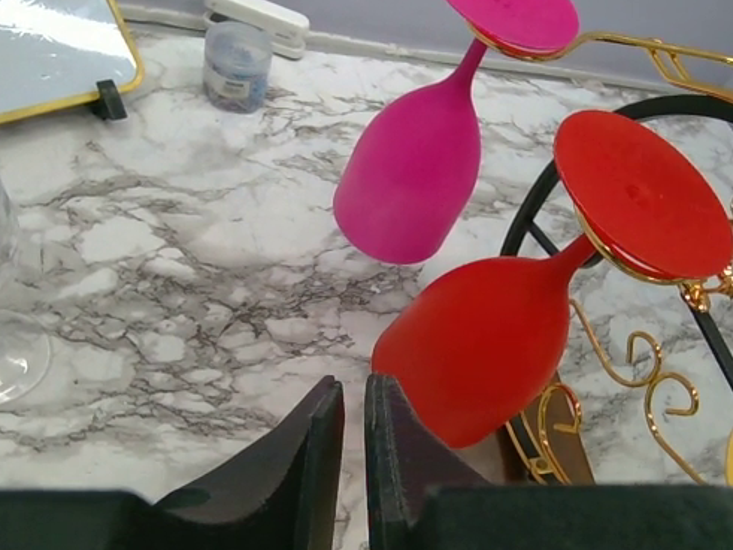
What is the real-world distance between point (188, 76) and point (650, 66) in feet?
2.133

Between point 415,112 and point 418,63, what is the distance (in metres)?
0.409

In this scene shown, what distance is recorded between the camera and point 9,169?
0.450 metres

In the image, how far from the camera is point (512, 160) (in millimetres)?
650

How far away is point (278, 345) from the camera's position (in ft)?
1.424

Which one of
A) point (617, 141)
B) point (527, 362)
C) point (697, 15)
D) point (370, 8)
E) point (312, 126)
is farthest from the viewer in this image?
point (697, 15)

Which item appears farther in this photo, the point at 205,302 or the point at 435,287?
the point at 205,302

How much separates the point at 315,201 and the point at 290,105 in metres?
0.121

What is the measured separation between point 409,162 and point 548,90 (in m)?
0.505

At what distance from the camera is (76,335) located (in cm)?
39.4

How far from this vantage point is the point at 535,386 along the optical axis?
0.879ft

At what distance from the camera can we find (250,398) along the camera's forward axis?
1.327 ft

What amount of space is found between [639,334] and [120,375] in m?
0.458

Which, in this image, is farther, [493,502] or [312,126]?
[312,126]

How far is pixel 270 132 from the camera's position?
1.832 ft

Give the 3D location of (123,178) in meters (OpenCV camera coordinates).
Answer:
(-0.194, -0.076, 0.477)

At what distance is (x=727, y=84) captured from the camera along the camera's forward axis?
3.012 feet

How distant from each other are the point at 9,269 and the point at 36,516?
0.288m

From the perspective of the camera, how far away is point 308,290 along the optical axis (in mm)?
471

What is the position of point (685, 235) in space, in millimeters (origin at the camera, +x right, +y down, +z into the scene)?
(108, -13, 195)

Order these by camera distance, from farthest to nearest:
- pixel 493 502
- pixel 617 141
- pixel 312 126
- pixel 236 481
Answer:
pixel 312 126 > pixel 617 141 > pixel 236 481 > pixel 493 502

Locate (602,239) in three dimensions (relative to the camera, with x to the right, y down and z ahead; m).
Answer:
(0.074, -0.011, 0.182)

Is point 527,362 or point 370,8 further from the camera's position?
point 370,8
